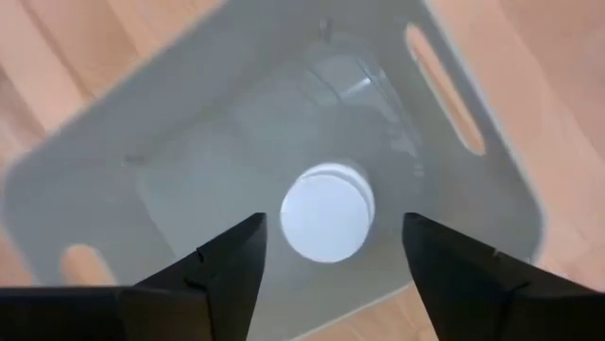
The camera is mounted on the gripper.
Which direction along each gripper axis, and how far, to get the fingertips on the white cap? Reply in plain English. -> About 2 mm left, 0 mm up and 4 mm forward.
